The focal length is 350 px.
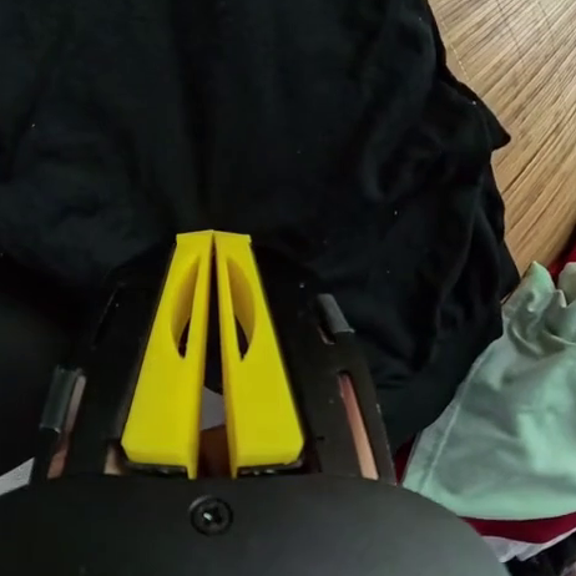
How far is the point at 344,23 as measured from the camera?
15.2cm

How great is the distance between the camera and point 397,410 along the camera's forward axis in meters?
0.305

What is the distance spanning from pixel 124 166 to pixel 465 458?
0.404 meters

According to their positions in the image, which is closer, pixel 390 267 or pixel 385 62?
pixel 385 62

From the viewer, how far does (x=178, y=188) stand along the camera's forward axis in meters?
0.164

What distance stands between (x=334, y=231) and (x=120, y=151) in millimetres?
130

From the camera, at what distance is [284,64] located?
0.152m

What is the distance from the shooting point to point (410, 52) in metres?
0.172

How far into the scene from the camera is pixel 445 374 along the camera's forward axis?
318 mm

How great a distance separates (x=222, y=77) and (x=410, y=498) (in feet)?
0.559

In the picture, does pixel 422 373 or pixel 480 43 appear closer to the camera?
pixel 480 43

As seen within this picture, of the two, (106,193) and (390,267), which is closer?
(106,193)

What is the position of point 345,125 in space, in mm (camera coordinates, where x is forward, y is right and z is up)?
(181, 35, 89)

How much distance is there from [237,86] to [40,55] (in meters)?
0.093

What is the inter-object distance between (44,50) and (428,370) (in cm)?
35.5

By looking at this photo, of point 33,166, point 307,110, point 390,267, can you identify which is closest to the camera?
point 33,166

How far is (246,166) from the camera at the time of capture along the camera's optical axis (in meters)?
0.173

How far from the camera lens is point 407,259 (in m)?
0.239

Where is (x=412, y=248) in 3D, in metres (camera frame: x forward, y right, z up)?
(0.235, 0.087, 0.026)

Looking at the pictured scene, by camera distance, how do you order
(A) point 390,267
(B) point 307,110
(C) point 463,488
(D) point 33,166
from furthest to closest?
(C) point 463,488
(A) point 390,267
(B) point 307,110
(D) point 33,166

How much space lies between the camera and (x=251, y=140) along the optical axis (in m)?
0.166

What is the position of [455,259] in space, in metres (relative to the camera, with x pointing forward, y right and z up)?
(0.247, 0.126, 0.018)
